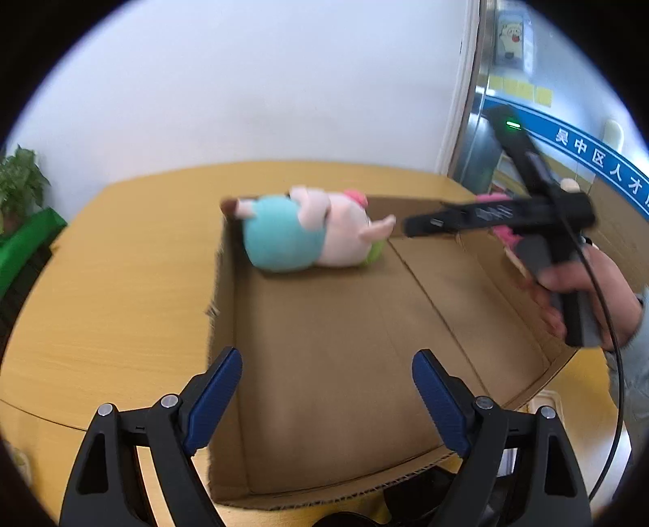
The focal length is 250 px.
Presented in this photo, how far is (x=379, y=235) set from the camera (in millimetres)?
296

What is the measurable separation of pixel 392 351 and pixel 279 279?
16.6cm

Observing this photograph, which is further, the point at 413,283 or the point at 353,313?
the point at 413,283

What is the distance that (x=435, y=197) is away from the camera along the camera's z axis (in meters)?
0.68

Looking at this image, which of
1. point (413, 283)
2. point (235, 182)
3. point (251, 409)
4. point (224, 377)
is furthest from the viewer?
point (235, 182)

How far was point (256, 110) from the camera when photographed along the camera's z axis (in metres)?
0.62

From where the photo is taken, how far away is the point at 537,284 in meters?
0.16

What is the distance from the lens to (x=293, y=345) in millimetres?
250

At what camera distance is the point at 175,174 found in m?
0.63

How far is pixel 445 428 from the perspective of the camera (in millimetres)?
69

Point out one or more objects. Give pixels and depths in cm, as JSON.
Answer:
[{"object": "yellow tabletop", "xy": [121, 283], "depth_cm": 28.0}]

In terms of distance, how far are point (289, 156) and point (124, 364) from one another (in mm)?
762

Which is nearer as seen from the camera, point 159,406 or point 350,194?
point 159,406

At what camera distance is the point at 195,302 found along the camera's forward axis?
28.0cm

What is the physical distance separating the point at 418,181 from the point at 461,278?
0.54 m

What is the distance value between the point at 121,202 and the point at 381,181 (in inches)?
29.34

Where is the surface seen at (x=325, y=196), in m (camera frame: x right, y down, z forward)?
(0.000, -0.100, 0.286)

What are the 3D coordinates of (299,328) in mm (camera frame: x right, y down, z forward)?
(-29, 52, 267)
